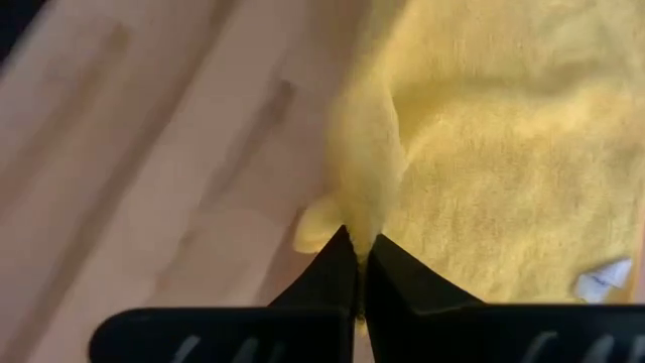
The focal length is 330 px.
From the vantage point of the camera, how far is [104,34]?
186 millimetres

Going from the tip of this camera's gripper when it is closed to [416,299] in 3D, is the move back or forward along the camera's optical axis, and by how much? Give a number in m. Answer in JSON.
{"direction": "back", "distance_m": 0.050}

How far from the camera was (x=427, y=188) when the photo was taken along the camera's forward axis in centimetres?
18.2

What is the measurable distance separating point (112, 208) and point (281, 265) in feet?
0.316

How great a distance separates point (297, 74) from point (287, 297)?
159 millimetres

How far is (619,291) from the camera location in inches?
7.41

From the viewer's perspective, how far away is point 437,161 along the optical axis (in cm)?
18.3

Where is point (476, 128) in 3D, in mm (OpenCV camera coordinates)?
(85, -30, 185)

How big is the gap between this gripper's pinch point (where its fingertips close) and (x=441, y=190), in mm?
93

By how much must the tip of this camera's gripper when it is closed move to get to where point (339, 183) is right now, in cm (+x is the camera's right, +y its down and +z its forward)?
(-0.3, -1.8, 7.6)

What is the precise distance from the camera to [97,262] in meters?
0.171

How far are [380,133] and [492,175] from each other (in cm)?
7.0

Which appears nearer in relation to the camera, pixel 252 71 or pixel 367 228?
pixel 367 228

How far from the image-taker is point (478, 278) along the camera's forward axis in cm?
18.0

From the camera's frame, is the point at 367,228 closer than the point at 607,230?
Yes

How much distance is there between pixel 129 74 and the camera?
0.607ft

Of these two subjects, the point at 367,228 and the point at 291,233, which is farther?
the point at 291,233

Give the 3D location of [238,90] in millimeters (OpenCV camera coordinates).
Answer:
(-51, -53, 190)

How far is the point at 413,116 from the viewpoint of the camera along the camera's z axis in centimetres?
18.3

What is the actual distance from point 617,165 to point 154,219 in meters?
0.272

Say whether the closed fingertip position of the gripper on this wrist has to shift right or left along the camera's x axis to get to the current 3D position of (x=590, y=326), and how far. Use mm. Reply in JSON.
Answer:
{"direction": "right", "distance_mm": 18}

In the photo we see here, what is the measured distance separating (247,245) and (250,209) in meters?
0.020

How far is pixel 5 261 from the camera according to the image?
167 mm

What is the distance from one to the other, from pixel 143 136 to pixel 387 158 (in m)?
0.135

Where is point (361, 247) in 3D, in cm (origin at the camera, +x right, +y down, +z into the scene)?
(1.0, 1.7, 8.8)
